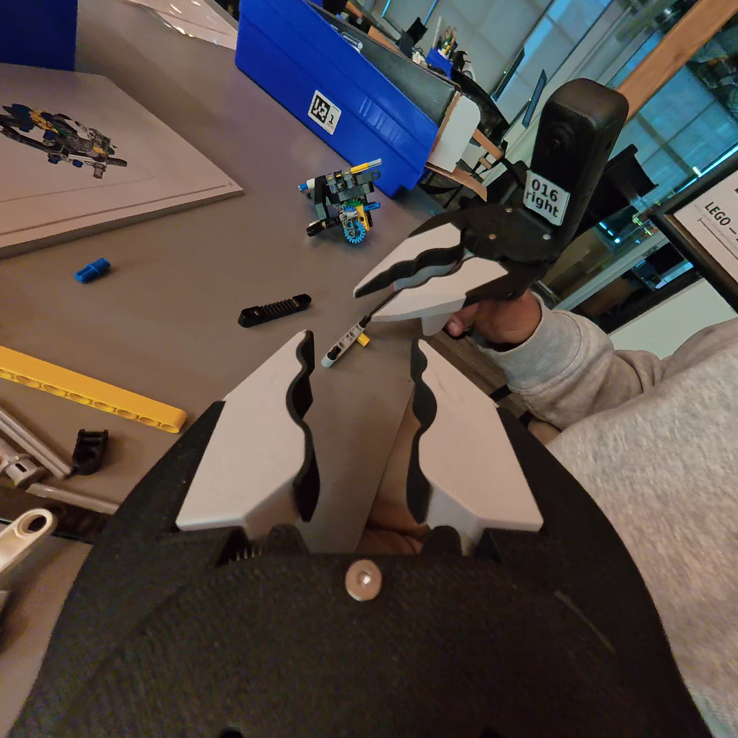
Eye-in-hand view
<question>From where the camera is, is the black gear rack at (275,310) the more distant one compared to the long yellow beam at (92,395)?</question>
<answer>Yes.</answer>
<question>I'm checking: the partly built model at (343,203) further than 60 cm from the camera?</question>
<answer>No.</answer>
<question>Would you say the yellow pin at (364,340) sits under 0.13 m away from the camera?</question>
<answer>No.</answer>
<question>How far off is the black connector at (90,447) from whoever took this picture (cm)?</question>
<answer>Around 10.9 cm.</answer>
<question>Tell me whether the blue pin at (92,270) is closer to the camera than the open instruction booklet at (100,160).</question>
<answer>Yes.</answer>
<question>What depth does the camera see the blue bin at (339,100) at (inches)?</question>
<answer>Around 15.5 in.</answer>
